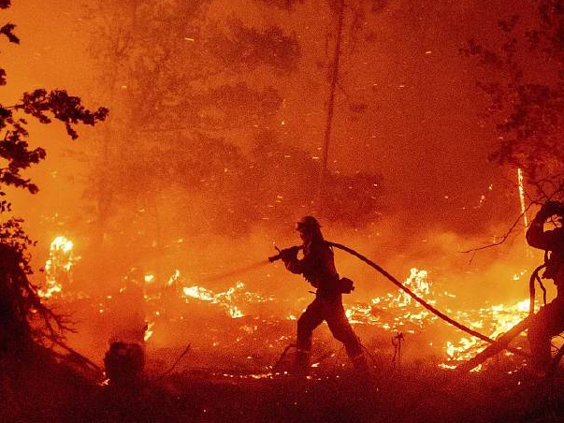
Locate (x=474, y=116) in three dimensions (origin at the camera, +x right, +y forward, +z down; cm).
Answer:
(895, 2600, -442)

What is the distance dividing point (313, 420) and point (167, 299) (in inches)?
488

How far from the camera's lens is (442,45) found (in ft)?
90.6

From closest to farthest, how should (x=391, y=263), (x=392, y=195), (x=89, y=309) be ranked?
(x=89, y=309), (x=391, y=263), (x=392, y=195)

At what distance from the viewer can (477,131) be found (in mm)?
25693

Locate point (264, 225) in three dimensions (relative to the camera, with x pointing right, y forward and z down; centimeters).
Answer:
(-61, 2149, 49)

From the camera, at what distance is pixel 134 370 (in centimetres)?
707

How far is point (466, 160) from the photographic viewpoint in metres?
25.3

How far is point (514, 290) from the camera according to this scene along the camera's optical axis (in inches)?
701

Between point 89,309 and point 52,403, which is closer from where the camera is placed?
point 52,403

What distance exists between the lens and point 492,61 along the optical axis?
12.8 metres

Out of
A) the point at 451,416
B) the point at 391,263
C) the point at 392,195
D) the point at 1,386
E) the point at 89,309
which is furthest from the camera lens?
the point at 392,195

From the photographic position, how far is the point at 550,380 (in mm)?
5661

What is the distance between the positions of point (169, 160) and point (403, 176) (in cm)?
1089

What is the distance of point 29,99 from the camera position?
6910 millimetres

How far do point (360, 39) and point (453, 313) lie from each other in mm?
17528

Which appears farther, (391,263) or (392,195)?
(392,195)

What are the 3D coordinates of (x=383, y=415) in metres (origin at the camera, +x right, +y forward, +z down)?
(1.04, 5.85, 2.09)

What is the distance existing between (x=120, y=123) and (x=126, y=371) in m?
15.8

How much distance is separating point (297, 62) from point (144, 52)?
377 inches

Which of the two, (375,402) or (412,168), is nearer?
(375,402)

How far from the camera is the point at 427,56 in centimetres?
2807

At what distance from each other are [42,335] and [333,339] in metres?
7.24
